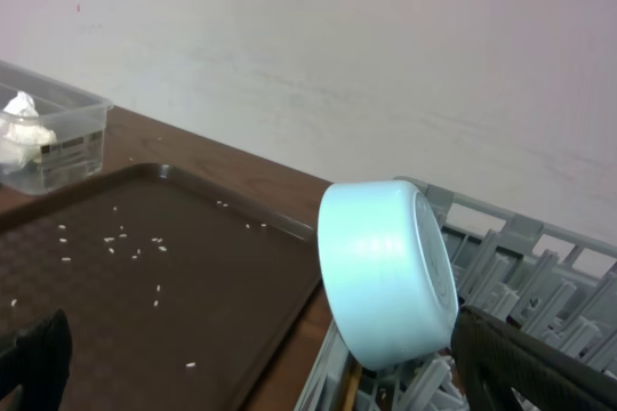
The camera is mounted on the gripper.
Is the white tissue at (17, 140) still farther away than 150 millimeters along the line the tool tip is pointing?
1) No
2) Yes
2
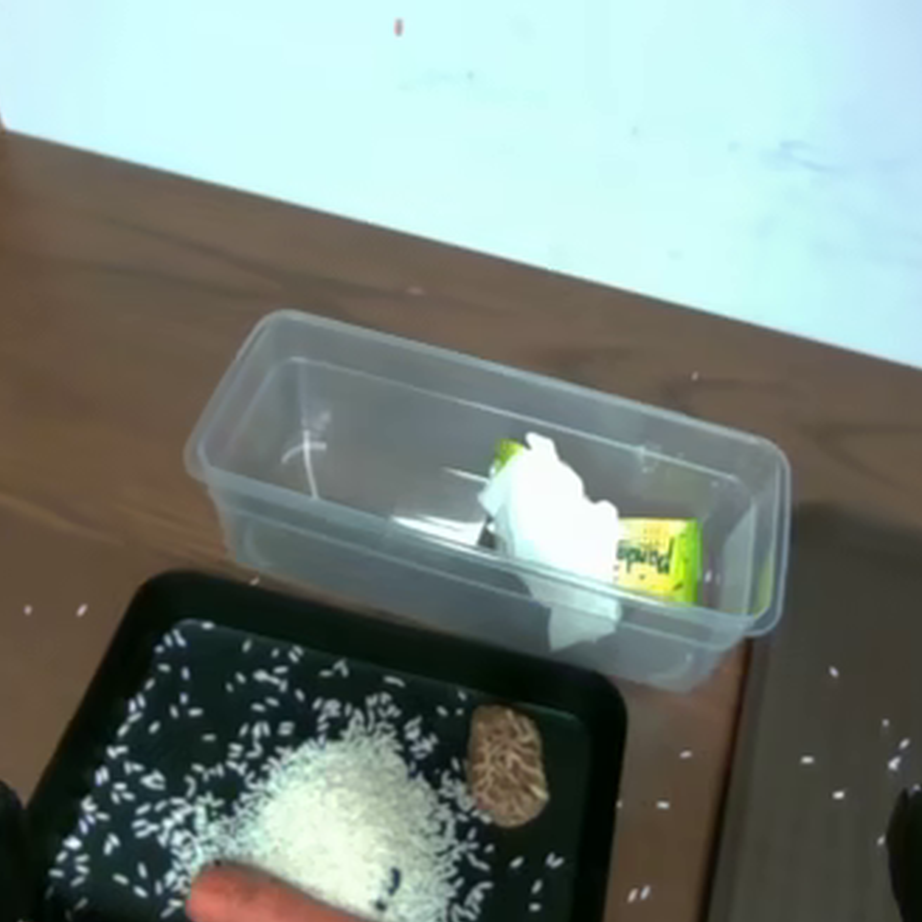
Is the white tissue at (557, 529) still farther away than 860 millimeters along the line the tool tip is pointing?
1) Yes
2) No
2
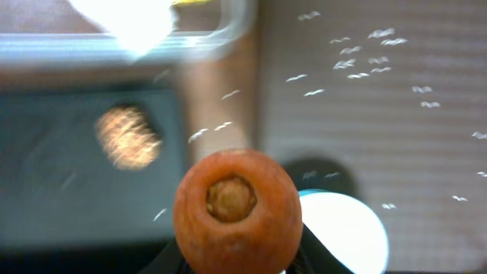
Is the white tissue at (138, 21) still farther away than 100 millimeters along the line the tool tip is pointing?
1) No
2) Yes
2
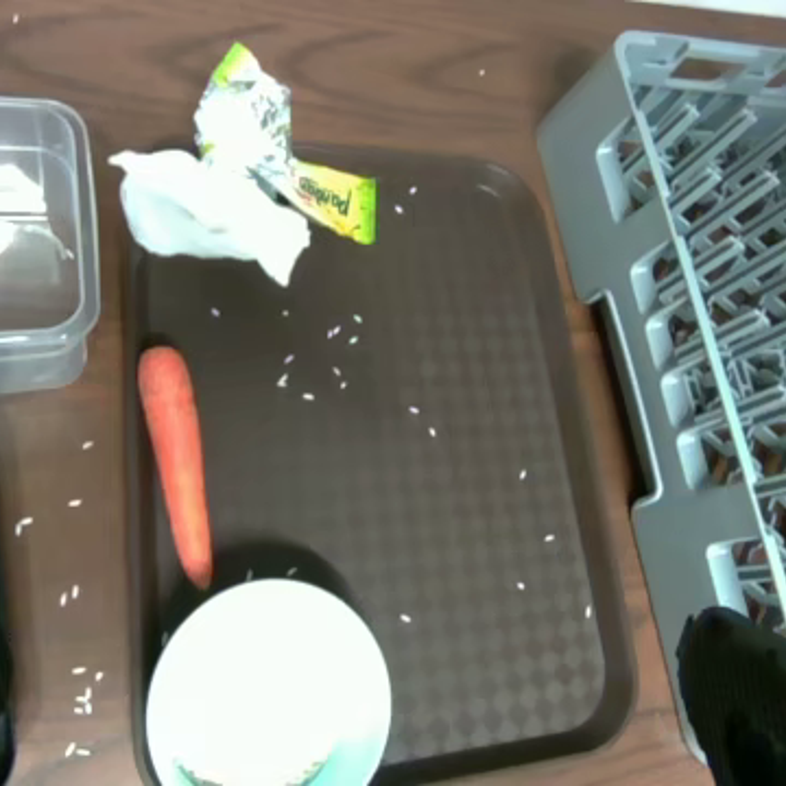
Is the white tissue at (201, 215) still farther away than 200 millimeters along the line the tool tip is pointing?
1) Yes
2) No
1
